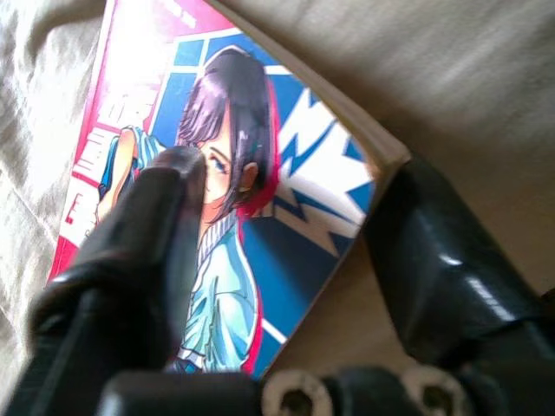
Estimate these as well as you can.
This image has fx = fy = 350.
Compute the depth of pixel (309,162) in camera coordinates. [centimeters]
8.1 cm
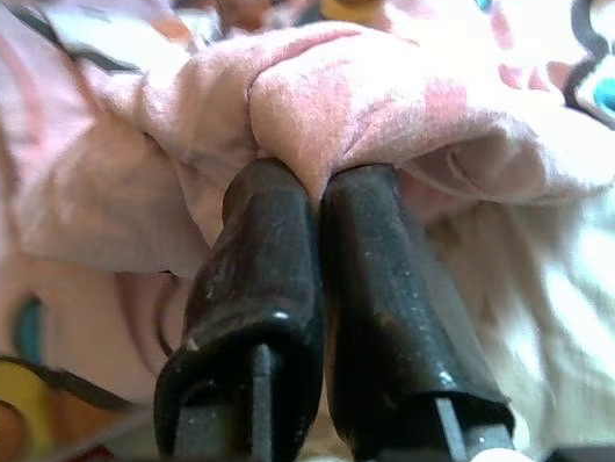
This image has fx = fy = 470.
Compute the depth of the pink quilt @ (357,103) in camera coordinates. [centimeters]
8.0 cm
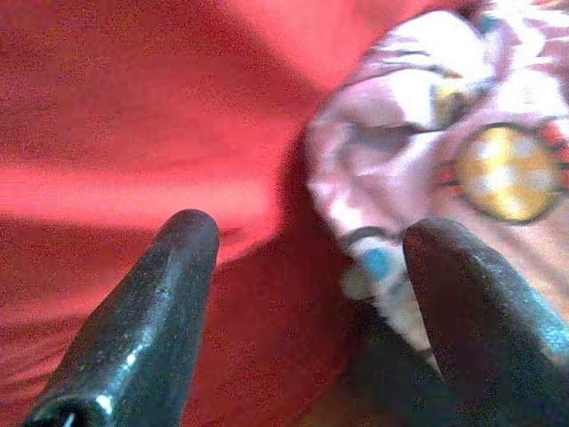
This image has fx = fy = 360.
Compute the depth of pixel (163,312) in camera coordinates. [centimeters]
6.2 cm
